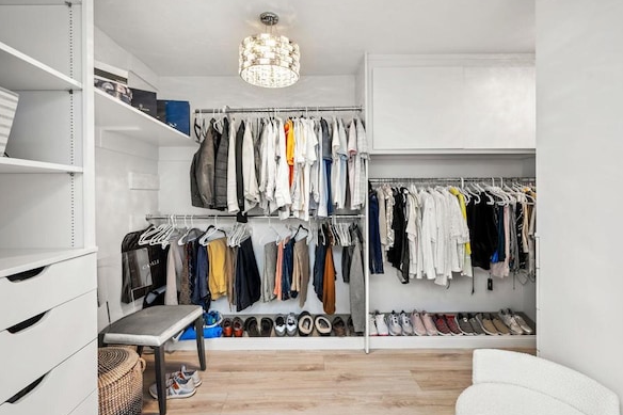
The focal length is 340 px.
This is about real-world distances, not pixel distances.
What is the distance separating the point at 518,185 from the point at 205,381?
302 cm

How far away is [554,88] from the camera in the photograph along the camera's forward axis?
5.06ft

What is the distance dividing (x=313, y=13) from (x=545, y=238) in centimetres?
181

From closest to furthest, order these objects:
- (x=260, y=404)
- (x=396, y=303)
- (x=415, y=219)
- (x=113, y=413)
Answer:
(x=113, y=413), (x=260, y=404), (x=415, y=219), (x=396, y=303)

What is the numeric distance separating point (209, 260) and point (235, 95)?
1547 mm

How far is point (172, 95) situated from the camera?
3.19 m

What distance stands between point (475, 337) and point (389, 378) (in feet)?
3.17

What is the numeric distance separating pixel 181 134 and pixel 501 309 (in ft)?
10.6

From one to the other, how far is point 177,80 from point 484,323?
353 cm

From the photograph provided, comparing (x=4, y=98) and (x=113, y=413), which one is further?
(x=113, y=413)

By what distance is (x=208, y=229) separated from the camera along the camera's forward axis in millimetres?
3013

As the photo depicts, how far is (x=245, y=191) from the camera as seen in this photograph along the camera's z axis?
8.67ft

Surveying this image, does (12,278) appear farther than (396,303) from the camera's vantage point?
No

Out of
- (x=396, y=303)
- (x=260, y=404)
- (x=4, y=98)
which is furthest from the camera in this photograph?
(x=396, y=303)

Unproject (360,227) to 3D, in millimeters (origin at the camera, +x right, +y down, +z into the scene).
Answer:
(423, 179, 2989)

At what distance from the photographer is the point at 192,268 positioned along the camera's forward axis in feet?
9.13

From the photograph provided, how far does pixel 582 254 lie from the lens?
1.38 metres

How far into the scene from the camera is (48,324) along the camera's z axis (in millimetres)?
1158

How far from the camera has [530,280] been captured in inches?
122

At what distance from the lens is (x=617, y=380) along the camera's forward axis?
122cm

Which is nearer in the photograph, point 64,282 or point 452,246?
point 64,282

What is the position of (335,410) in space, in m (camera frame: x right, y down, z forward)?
(0.14, 1.18, 1.96)

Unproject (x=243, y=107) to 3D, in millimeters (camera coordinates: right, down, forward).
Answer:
(-636, -935, 3191)
